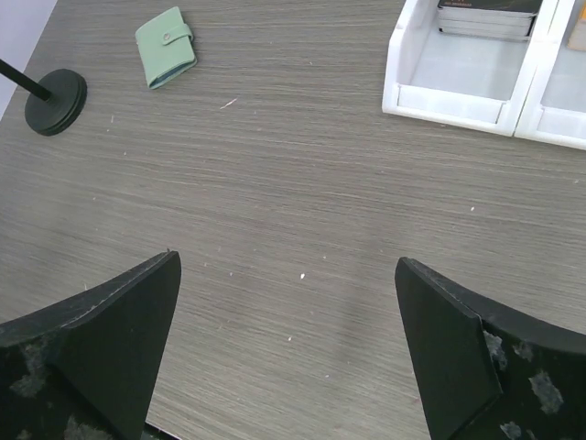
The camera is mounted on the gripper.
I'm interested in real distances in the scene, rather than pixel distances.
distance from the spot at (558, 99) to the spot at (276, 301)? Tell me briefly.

roughly 328 mm

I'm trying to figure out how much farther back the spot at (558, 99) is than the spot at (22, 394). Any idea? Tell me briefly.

298 mm farther.

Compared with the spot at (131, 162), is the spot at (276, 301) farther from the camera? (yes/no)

no

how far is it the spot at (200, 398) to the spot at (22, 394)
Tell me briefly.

They're about 368 mm apart.

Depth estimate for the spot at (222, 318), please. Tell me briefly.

Its depth is about 414 mm.

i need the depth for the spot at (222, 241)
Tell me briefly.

The depth is 440 mm.

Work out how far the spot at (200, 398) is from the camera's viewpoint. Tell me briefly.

397 mm from the camera.

